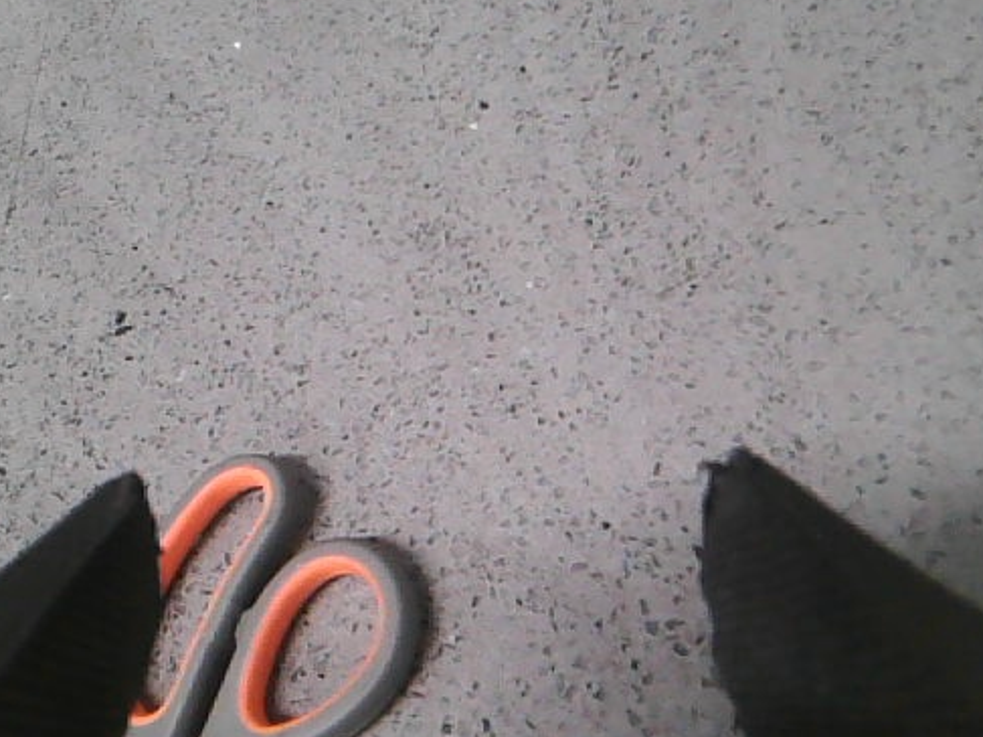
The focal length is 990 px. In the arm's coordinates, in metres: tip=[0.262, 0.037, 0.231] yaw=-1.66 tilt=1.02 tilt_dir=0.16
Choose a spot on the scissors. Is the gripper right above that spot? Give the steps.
Scissors: at (267, 614)
Where the gripper would land: (660, 718)
Offset right in the picture ≈ -0.086 m
Offset up in the picture ≈ 0.028 m
Picture right, in the arm's axes = (cos(yaw), sin(yaw)) = (cos(-1.66), sin(-1.66)) = (-0.089, -0.996)
Picture up, in the arm's axes = (-sin(yaw), cos(yaw)) = (0.996, -0.089)
Move = offset right * picture right + offset up * picture up = -0.086 * (-0.089, -0.996) + 0.028 * (0.996, -0.089) = (0.036, 0.083) m
Goal = tip + move = (0.262, 0.037) + (0.036, 0.083) = (0.298, 0.120) m
Length of the move = sqrt(0.036^2 + 0.083^2) = 0.090 m
Lined up (within 0.02 m)? 0.090 >= 0.02, so no
